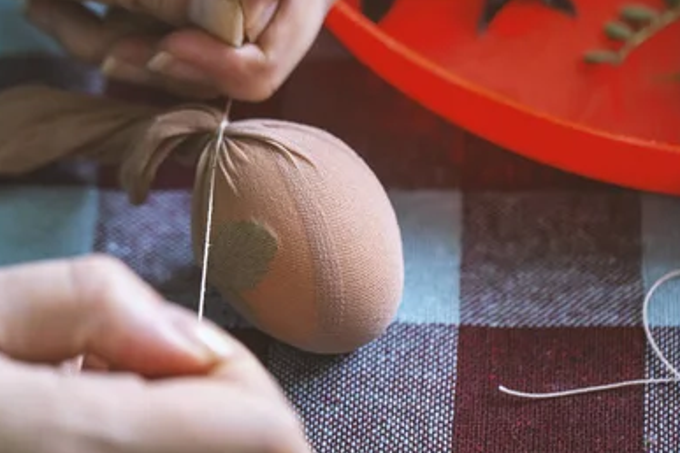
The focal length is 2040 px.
Input: Report the point-to-point distance between the white string at (209, 206) and the red plastic bowl at (573, 93). Spell it out.
Output: five inches
Input: What's the distance from my viewpoint to the white string at (209, 206)? Spell it out.
Output: eighteen inches
Input: Check whether the brown egg measures more than 3 inches from side to side.
Output: no
Input: What's the range from the camera to the red plastic bowl? Spell it out.
Output: twenty-two inches
